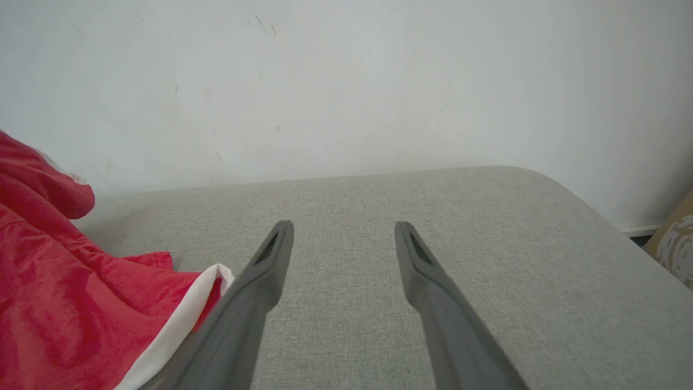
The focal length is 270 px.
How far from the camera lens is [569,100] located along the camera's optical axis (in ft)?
1.546

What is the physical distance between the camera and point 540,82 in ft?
1.478

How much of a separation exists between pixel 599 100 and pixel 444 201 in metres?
0.410

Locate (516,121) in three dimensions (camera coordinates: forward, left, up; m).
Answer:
(0.492, -0.320, 0.134)

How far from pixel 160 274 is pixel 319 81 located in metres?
0.350

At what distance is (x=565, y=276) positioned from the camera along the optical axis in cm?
23.6

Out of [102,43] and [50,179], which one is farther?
[102,43]

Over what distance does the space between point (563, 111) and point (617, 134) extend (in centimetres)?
15.0

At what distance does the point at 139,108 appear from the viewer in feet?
1.495

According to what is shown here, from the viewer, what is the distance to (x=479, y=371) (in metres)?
0.054

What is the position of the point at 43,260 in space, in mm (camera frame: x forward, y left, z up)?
(229, 272, -60)

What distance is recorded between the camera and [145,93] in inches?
17.39

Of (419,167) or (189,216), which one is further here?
(419,167)

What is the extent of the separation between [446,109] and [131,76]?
531mm

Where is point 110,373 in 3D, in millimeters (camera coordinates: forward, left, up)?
(172, 157, -121)

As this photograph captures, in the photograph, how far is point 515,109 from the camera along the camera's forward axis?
0.478 metres

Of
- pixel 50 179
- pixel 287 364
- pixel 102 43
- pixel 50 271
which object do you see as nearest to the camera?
pixel 287 364

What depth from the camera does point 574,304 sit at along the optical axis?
212 millimetres

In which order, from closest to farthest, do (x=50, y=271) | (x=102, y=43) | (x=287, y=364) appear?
(x=287, y=364) < (x=50, y=271) < (x=102, y=43)

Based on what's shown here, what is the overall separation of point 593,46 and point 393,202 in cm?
43.6

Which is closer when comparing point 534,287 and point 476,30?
point 534,287

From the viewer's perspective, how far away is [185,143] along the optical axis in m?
0.500

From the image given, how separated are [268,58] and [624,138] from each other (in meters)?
0.706
